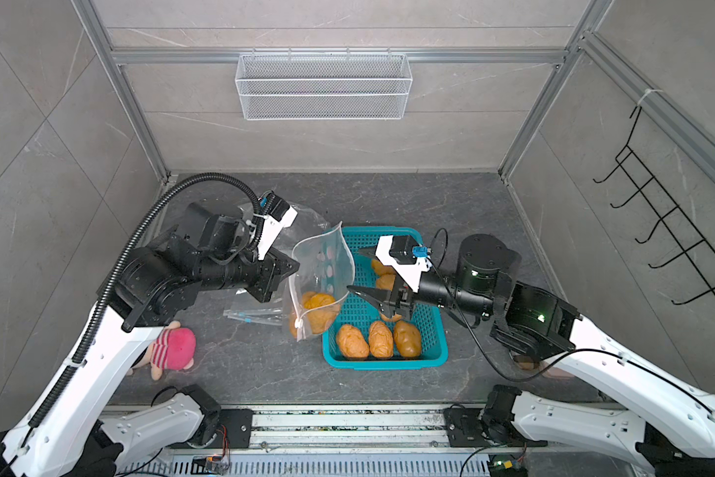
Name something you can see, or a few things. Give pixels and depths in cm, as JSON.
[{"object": "potato", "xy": [406, 337], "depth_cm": 82.5}, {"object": "potato", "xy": [380, 340], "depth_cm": 81.5}, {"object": "black wire hook rack", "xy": [630, 162], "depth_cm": 77.4}]
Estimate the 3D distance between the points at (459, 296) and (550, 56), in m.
0.797
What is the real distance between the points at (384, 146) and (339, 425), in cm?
80.1
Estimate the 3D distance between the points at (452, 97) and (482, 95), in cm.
8.7
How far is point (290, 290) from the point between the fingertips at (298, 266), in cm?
4.3
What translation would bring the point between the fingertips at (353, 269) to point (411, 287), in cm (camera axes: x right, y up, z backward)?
7.5, -1.1, 7.2
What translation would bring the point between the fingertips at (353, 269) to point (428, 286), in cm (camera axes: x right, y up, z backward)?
10.0, -1.2, 6.6
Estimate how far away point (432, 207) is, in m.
1.148
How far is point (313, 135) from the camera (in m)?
1.172
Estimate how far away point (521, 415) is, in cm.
62.2
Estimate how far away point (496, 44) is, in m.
0.931
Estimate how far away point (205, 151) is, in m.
1.209
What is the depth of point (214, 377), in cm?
82.1
